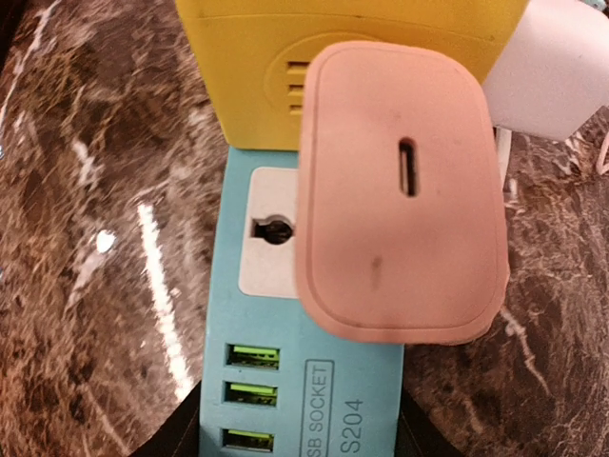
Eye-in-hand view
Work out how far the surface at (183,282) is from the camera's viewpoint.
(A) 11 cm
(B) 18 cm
A
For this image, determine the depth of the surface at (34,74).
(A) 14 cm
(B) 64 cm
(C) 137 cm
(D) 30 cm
A
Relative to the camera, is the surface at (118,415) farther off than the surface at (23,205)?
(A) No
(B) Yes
A
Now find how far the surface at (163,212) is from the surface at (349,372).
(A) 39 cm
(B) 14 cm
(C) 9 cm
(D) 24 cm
C
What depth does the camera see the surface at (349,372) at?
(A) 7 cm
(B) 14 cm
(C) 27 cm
A
